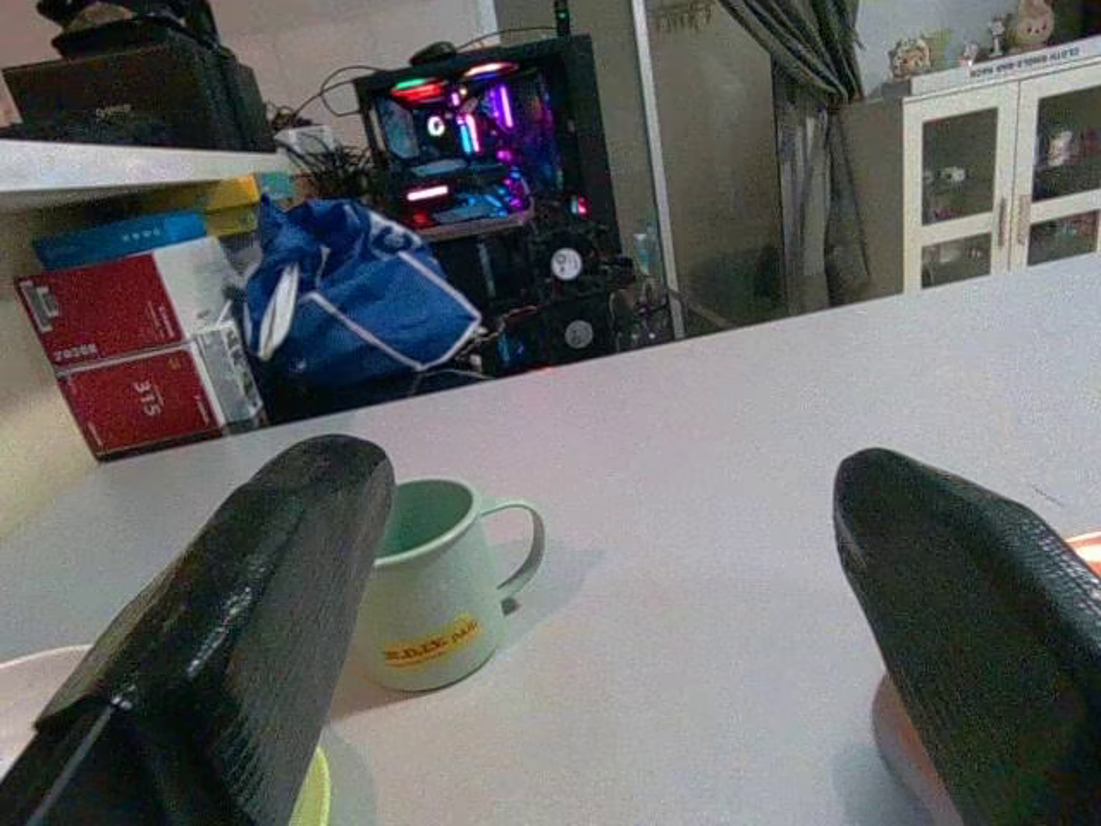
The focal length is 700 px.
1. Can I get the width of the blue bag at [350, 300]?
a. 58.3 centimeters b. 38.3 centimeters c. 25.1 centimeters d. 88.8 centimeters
c
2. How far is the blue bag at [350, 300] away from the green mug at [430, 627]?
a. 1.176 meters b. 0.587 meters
b
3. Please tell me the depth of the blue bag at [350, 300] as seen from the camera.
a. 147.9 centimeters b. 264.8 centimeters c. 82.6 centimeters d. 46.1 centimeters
c
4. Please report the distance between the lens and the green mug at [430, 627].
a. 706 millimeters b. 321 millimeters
b
